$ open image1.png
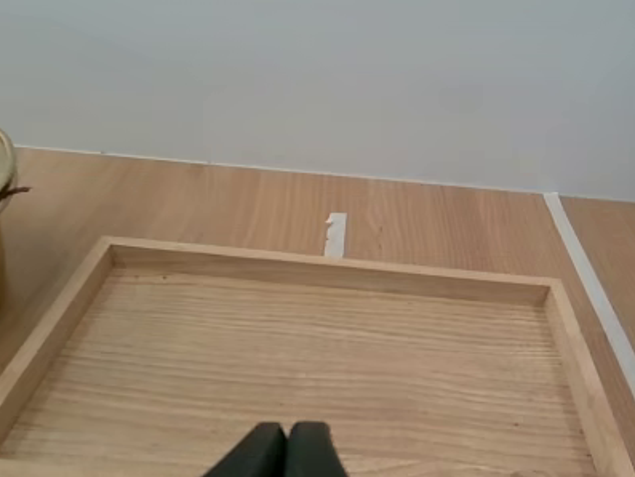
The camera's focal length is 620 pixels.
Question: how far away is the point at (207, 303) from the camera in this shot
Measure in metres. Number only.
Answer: 0.334

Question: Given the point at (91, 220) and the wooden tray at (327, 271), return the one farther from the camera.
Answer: point at (91, 220)

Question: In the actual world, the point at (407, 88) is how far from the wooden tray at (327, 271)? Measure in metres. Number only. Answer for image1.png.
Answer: 0.174

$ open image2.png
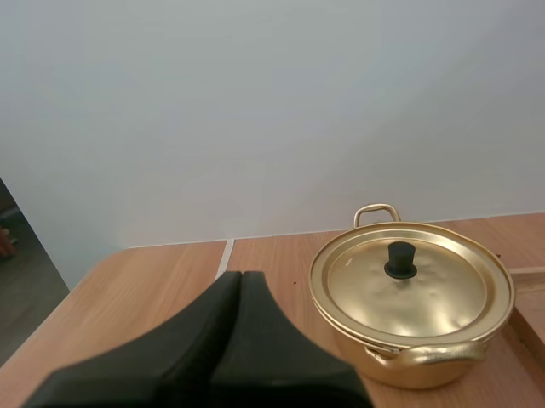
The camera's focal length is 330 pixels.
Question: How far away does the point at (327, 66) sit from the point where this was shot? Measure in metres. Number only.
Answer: 0.411

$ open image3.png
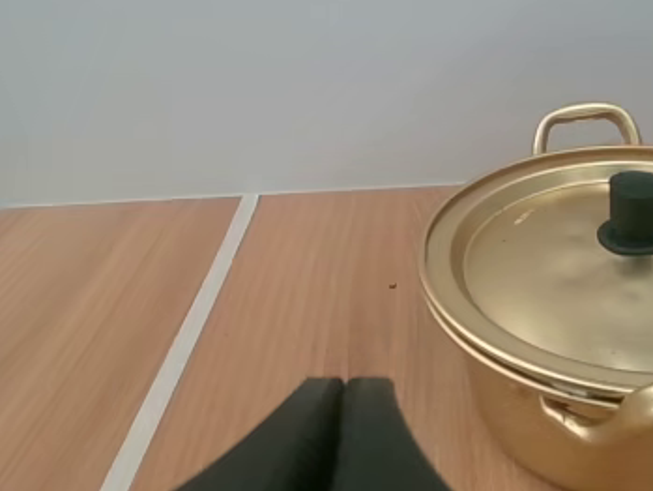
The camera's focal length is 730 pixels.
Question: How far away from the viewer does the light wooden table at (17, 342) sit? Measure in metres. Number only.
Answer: 0.407

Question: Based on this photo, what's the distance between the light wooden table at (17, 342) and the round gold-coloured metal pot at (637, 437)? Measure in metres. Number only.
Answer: 0.326

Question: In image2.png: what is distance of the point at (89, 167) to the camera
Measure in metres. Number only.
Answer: 0.498

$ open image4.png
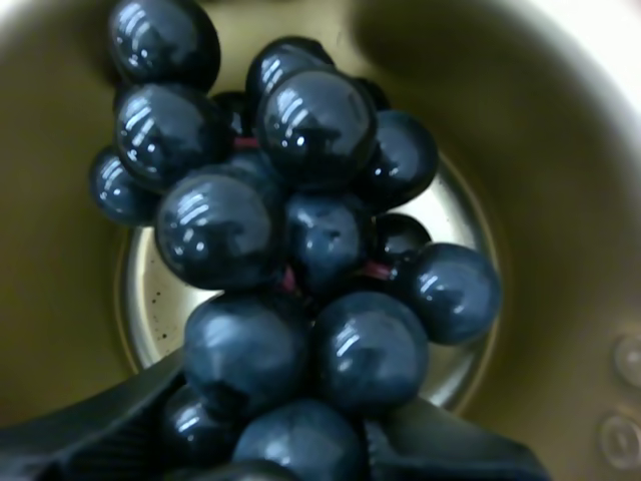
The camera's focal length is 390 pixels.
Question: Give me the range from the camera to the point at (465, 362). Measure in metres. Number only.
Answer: 0.129

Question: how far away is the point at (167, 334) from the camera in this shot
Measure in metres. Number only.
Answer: 0.141

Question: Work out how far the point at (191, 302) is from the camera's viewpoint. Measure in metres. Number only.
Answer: 0.140

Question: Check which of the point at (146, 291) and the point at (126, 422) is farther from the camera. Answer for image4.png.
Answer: point at (146, 291)

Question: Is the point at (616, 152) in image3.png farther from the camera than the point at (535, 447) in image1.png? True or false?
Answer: true

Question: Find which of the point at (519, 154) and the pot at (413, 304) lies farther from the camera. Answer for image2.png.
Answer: point at (519, 154)

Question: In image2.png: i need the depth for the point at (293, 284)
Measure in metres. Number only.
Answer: 0.421

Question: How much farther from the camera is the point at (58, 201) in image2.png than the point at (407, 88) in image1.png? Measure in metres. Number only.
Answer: 0.078

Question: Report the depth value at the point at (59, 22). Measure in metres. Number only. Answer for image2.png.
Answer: 0.404

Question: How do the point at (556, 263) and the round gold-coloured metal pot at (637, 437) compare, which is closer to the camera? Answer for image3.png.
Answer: round gold-coloured metal pot at (637, 437)

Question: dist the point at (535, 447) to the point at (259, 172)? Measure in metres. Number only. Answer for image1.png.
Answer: 0.303

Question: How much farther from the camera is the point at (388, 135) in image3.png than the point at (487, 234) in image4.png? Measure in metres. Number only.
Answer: 0.356

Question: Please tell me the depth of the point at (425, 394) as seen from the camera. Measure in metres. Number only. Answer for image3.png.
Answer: 0.324

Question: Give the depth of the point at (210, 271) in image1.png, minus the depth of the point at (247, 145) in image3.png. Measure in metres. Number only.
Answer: -0.148

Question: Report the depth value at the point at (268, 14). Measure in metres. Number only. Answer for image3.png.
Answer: 0.449

